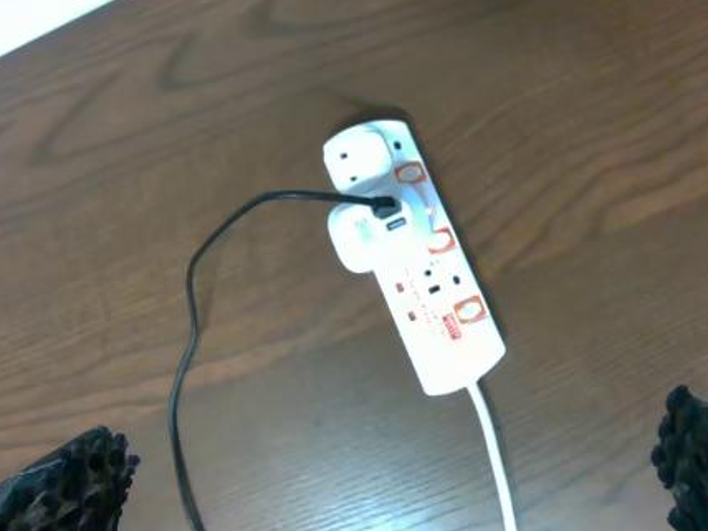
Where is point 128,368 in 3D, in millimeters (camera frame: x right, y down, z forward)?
(-187, 85, 453)

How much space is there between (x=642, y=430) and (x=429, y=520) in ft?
0.55

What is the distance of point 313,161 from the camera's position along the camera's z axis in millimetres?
436

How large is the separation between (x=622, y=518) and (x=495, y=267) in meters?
0.20

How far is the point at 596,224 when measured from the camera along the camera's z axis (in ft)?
1.29

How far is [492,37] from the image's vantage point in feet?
1.37

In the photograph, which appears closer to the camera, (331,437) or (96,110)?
(331,437)

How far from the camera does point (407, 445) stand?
16.04 inches

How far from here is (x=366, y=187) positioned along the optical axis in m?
0.40

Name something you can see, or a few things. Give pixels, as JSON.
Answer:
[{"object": "cable", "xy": [174, 417]}]

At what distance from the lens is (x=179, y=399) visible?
44.3cm

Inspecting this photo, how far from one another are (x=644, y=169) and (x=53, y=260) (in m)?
0.49

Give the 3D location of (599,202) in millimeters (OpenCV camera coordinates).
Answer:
(185, -47, 395)

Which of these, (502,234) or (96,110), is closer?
(502,234)

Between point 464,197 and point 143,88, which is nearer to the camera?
point 464,197

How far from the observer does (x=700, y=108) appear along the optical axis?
15.19 inches

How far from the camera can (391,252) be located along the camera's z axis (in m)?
0.36

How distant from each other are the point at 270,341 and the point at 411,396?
0.12 metres
